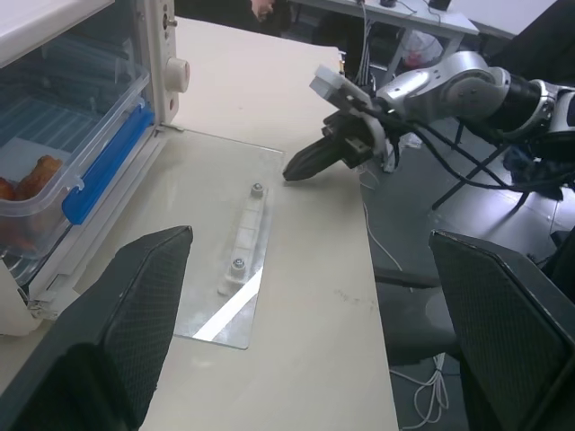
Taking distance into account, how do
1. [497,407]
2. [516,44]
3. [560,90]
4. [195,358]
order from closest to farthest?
[497,407], [195,358], [560,90], [516,44]

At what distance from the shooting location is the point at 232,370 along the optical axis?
262 millimetres

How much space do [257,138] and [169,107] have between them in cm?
11.5

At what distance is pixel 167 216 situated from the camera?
34.5 cm

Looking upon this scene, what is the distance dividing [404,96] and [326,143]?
98 millimetres

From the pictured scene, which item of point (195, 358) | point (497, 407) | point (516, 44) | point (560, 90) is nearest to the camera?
point (497, 407)

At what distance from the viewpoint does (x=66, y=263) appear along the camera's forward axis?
248mm

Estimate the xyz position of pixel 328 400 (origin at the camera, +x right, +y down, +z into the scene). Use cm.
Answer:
(3.0, 13.7, 26.1)

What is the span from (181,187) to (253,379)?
0.689 feet

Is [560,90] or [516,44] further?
[516,44]

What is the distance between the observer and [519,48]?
3.383 ft

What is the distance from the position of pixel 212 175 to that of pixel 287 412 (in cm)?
25.3

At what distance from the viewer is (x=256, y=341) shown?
0.920 ft

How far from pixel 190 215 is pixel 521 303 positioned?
12.57 inches

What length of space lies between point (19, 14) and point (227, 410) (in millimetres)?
259

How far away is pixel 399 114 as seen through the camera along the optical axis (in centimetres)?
39.0

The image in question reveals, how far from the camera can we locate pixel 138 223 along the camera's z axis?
331 millimetres

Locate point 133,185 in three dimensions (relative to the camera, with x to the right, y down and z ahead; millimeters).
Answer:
(-143, -29, 328)

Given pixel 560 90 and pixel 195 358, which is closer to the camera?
pixel 195 358

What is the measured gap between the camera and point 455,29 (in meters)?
1.293

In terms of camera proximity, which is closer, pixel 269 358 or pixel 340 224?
pixel 269 358

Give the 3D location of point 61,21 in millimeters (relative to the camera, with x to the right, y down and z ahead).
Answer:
(-117, -101, 181)

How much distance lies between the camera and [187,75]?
14.87 inches
